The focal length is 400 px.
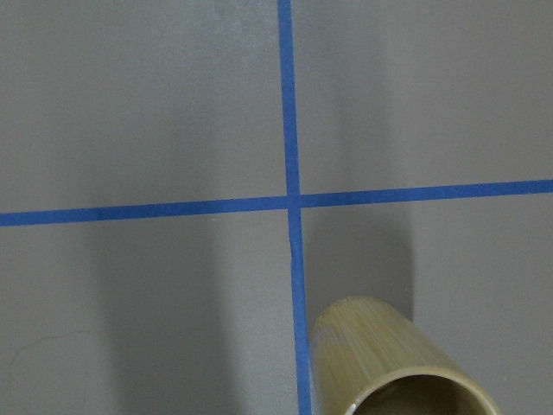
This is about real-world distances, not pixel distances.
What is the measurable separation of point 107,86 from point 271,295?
0.201 metres

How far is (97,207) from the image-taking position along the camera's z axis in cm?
30.3

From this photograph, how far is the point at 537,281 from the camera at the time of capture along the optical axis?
0.309m

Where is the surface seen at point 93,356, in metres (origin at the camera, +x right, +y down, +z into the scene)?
(-0.142, 0.116, 0.309)

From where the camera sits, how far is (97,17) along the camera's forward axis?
0.972 feet

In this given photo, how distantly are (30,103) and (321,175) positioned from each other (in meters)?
0.225

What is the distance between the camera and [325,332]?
27.2 cm

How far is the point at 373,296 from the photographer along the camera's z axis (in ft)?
1.013

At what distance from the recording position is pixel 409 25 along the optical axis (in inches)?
11.75

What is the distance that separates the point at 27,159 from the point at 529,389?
1.401ft

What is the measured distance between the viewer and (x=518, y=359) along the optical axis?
312mm

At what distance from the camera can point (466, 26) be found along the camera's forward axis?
29.9 cm

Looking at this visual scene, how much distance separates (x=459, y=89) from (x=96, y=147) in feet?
0.909

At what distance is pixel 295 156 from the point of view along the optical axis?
11.91 inches

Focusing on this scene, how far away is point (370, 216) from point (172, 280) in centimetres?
15.9

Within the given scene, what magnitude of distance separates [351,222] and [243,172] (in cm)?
9.1

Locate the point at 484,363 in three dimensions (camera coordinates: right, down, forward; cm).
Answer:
(16.2, 12.3, 31.2)

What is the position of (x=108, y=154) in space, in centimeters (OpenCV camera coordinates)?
(-12.7, -3.9, 30.1)
